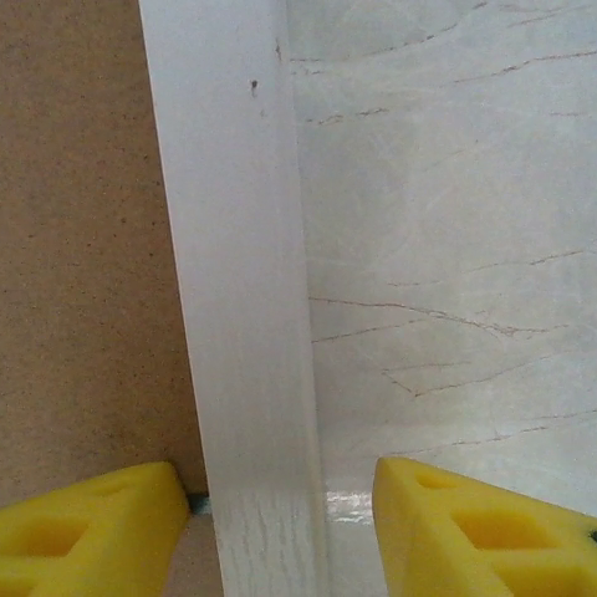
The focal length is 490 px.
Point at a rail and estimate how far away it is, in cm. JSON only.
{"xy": [234, 224], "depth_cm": 8.7}
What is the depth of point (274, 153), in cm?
8.4
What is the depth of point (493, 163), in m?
0.09
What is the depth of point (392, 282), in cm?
9.6
